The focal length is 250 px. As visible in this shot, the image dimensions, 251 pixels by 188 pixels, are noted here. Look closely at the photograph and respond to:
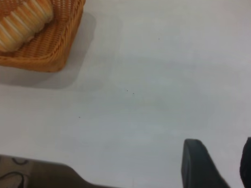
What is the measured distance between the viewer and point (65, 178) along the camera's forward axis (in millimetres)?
1264

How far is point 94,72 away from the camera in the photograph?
0.486 metres

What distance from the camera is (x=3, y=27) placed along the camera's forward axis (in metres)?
0.452

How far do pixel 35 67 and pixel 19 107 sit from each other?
0.094m

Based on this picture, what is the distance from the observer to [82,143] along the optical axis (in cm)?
42.2

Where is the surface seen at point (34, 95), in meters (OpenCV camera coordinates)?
(-0.173, 0.002, 0.468)

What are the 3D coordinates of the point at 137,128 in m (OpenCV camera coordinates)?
(0.020, 0.060, 0.430)

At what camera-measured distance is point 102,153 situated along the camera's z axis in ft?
1.355

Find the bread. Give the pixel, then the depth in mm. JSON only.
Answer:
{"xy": [21, 23], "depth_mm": 465}

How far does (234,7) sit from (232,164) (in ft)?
1.123

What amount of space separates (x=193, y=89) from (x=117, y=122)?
0.503 ft

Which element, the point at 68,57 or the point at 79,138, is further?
the point at 68,57

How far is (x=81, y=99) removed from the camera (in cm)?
46.0

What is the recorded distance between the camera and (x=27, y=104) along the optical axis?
46.0cm

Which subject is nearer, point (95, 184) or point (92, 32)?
point (95, 184)

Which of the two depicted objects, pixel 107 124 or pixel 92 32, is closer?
pixel 107 124

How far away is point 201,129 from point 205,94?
0.067 m

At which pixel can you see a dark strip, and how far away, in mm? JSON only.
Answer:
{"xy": [36, 178], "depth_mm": 1273}

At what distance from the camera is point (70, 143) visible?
423 mm
